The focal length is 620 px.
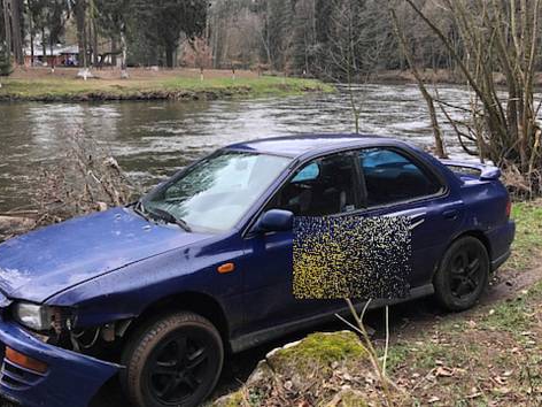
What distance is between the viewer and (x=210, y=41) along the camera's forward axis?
254 ft

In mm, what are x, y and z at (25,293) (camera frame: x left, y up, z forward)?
(1405, -517, 3476)

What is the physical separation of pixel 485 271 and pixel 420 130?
18.6 meters

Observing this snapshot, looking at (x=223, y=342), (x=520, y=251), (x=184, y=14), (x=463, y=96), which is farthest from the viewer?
(x=184, y=14)

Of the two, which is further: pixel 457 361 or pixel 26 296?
pixel 457 361

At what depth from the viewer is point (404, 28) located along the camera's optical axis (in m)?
12.1

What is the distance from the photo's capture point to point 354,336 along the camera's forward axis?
12.4 ft

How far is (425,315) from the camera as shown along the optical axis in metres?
5.28

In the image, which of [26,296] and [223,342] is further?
[223,342]

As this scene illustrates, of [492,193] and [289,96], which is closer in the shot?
[492,193]

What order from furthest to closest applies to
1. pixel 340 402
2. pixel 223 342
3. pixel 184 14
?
pixel 184 14 > pixel 223 342 > pixel 340 402

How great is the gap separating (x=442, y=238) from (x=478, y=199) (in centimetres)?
61

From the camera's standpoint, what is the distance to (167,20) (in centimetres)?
5635

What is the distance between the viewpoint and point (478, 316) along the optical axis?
5.10m

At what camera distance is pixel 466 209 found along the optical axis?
17.3ft

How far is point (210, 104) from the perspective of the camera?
1504 inches

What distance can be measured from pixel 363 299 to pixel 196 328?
147 cm

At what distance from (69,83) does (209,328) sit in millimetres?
40739

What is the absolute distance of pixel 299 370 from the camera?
11.9 feet

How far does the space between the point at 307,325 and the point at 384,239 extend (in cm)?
89

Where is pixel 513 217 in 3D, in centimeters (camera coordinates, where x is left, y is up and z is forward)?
(-332, -20, 860)

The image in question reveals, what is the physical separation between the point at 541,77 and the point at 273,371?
21387 millimetres

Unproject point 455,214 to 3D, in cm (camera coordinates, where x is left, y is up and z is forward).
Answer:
(-152, -9, 518)
